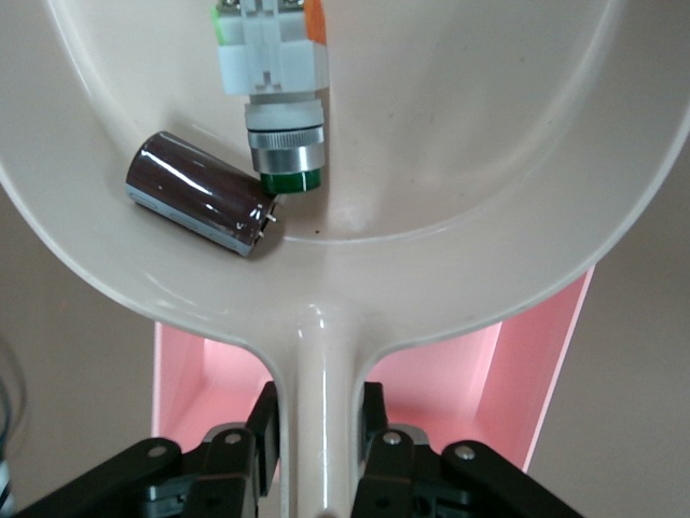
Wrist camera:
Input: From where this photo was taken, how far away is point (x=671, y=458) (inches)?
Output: 18.7 inches
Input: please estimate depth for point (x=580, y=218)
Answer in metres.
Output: 0.148 metres
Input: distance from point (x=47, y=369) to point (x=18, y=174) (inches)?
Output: 16.3 inches
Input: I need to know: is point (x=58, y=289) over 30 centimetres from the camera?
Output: yes
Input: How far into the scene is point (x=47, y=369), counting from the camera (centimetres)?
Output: 44.6 centimetres
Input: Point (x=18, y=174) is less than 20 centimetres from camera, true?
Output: yes
